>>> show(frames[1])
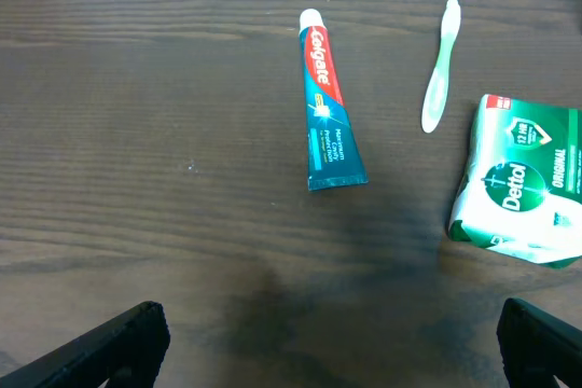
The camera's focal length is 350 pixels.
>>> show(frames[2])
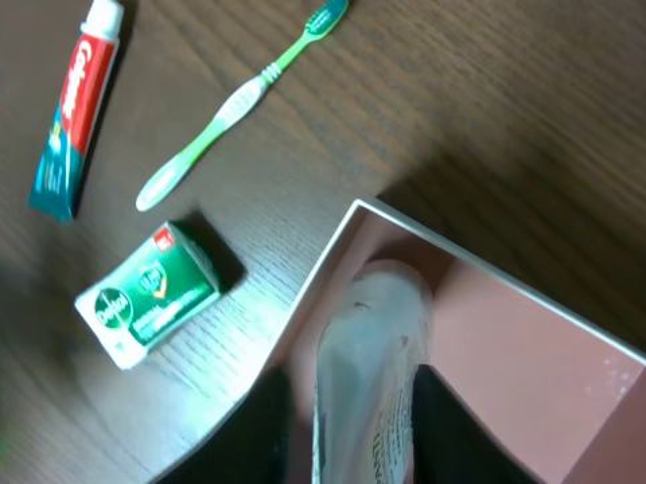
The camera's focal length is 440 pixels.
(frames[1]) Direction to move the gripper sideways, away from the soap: left.
